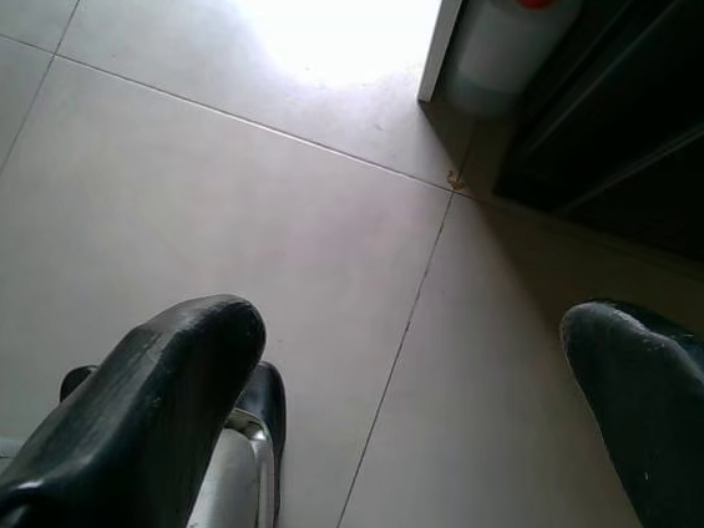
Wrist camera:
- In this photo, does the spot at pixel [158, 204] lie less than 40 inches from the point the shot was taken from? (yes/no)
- Yes
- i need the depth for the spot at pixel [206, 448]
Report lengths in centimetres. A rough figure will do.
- Roughly 8 centimetres
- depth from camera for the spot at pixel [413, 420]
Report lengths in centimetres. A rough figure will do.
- Roughly 64 centimetres
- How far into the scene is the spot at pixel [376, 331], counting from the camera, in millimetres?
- Roughly 651 millimetres
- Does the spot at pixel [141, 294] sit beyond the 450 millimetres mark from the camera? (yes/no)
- Yes
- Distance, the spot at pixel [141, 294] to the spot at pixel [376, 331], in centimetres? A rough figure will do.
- Roughly 31 centimetres
